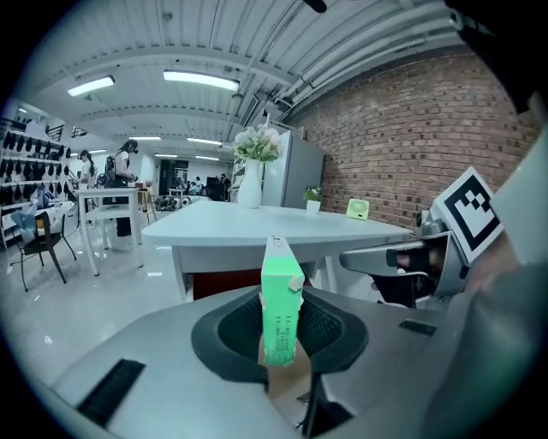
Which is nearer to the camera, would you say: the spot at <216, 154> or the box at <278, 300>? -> I'd say the box at <278, 300>.
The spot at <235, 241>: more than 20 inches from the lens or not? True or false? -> False.
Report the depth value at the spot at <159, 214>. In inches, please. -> I'd estimate 116.9 inches.
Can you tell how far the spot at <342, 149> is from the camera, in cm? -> I'd estimate 127.3 centimeters.
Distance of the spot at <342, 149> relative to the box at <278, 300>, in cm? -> About 165.2 centimeters apart.
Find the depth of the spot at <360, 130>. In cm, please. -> The camera is 104.1 centimeters from the spot at <360, 130>.
